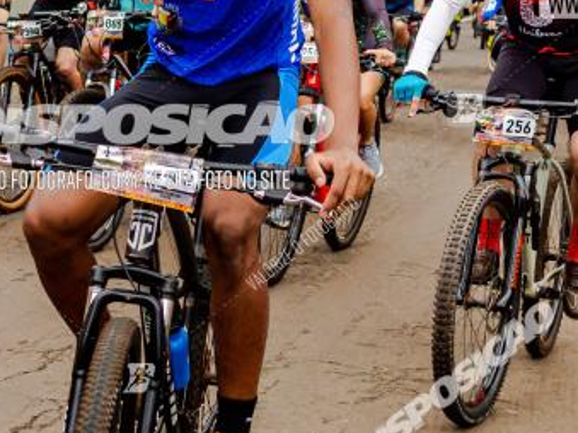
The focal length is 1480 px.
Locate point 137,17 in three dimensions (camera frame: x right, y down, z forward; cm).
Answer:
(-88, -116, 856)

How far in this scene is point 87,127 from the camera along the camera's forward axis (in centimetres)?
410

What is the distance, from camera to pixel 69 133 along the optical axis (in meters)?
4.10

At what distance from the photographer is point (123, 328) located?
348 centimetres

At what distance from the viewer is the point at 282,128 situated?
13.8 feet

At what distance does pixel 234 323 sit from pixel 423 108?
237cm

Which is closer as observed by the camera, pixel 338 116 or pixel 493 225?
pixel 338 116

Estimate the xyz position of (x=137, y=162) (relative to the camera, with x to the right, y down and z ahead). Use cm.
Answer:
(-37, -13, 356)

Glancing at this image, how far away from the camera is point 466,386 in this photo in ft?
19.6

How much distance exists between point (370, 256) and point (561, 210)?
2.40 meters

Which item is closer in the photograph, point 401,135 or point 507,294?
point 507,294

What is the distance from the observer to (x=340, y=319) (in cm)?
758

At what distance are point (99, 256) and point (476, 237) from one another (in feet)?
10.6

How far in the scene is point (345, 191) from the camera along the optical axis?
354cm

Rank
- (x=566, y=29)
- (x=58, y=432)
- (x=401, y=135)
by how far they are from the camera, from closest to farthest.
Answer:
1. (x=58, y=432)
2. (x=566, y=29)
3. (x=401, y=135)

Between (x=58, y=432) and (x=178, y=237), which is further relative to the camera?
(x=58, y=432)

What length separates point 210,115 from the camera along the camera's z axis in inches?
167

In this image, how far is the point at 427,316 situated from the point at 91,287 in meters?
4.35

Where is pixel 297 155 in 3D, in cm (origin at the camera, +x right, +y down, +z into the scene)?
(4, -28, 686)

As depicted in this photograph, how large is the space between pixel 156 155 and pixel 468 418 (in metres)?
2.75

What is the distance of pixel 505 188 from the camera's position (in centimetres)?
614

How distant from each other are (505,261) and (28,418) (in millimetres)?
2085

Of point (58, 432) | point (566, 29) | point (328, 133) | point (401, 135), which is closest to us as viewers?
point (328, 133)
